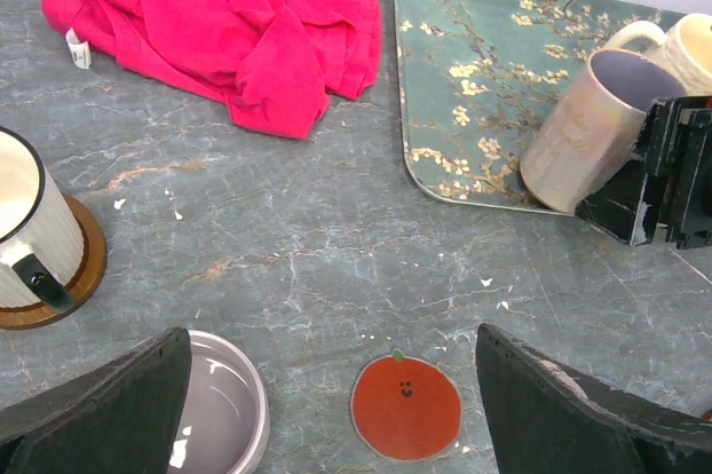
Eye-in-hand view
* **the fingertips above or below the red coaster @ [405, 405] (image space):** above
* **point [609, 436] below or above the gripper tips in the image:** below
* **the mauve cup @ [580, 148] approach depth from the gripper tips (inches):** 9.7
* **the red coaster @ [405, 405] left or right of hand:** right
